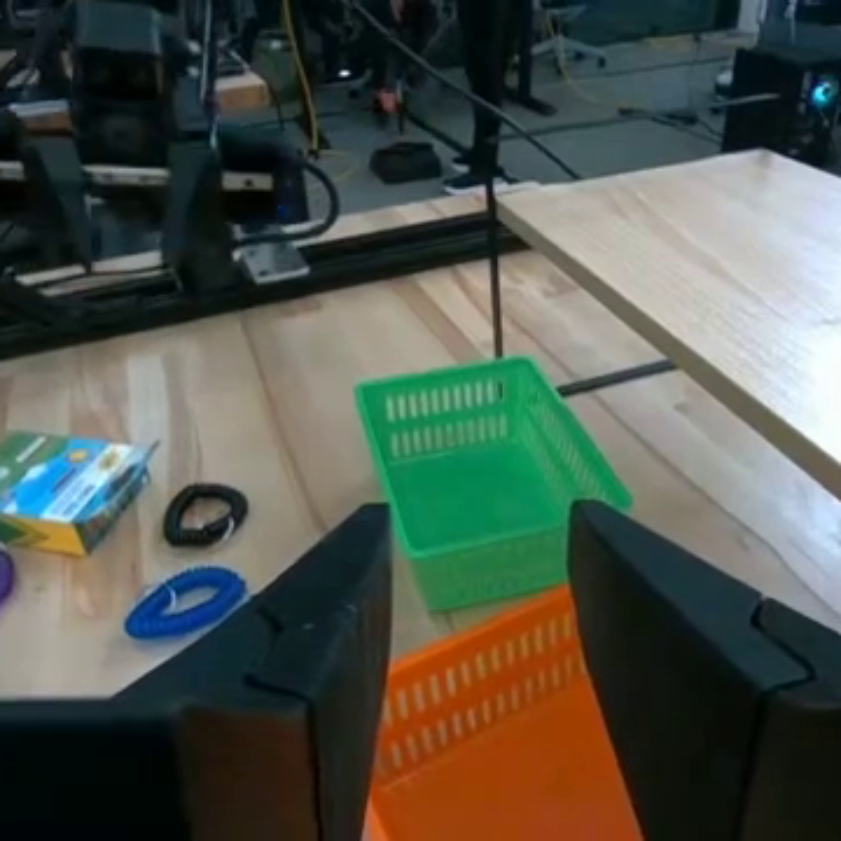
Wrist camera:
The orange tray @ (498, 769) right or left of gripper? Right.
Which way must the orange tray @ (498, 769) move to reach the box @ (45, 491), left or right? Left.
To get to the orange tray @ (498, 769), what vertical direction in the photo does the box @ (45, 491) need to move in? Down.
